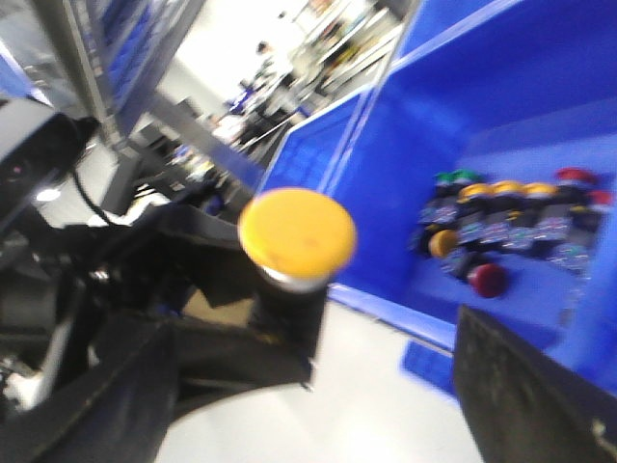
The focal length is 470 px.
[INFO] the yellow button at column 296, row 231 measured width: 3.8 cm
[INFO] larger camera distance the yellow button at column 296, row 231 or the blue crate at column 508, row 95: the blue crate
